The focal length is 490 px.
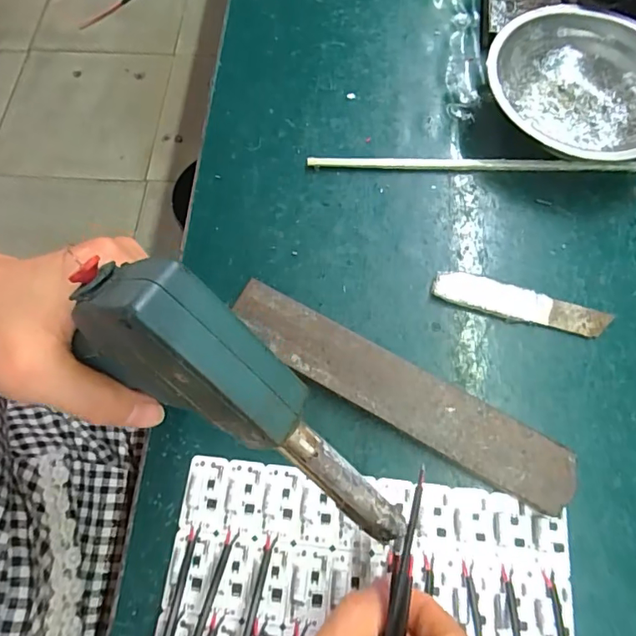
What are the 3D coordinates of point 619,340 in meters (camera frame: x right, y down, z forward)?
(0.179, 0.012, 0.291)

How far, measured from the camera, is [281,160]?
12.96 inches

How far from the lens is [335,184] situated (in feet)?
1.069

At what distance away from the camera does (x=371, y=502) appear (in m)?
0.229

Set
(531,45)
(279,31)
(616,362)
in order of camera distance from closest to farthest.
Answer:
(616,362) → (531,45) → (279,31)

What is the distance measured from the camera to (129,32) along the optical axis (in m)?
1.149

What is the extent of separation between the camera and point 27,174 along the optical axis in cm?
118.3

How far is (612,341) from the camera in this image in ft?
0.955

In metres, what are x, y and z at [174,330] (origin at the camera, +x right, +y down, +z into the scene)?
(-0.048, 0.003, 0.169)

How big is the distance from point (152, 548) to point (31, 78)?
1.322 meters

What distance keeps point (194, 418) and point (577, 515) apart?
21.0 centimetres

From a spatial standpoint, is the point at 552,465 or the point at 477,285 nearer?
the point at 552,465

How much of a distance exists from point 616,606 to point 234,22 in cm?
44.6

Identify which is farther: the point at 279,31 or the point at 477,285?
the point at 279,31

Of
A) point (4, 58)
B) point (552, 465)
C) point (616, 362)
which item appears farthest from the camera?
point (4, 58)

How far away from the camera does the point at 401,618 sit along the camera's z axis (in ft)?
0.726

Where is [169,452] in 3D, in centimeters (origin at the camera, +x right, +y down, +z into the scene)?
(-8.1, 7.1, 28.3)

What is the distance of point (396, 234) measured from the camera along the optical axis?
12.42 inches

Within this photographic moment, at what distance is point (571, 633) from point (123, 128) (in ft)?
4.059

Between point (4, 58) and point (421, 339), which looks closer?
point (421, 339)

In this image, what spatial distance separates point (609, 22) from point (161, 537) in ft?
1.397

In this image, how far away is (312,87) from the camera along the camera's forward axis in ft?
1.143

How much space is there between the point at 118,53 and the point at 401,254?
117.3 cm
